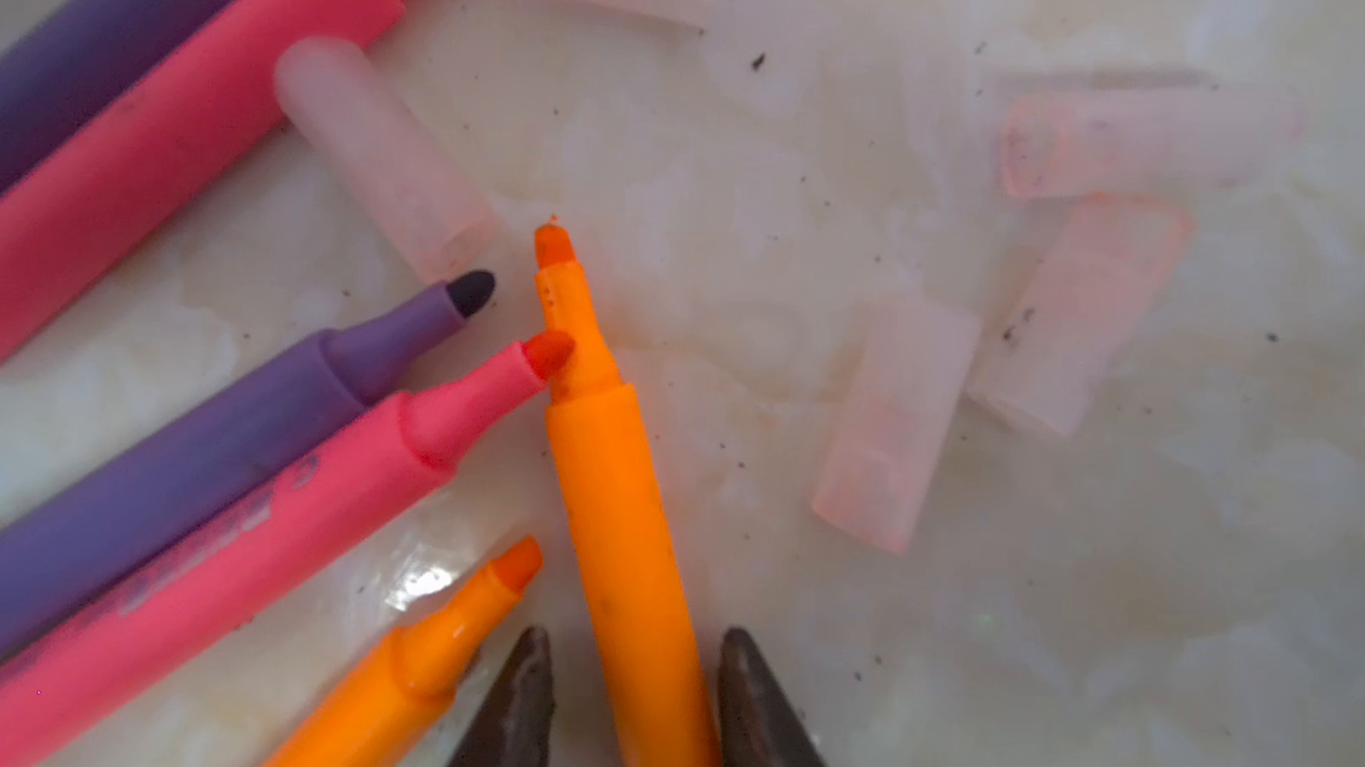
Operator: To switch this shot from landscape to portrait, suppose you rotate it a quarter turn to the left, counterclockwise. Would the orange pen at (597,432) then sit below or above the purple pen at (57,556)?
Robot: Above.
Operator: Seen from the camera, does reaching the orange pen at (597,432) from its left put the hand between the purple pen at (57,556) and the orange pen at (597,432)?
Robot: Yes.
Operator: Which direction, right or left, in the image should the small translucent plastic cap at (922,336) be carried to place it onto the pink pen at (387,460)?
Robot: Left.
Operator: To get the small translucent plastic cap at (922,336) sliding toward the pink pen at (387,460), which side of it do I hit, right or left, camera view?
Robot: Right.
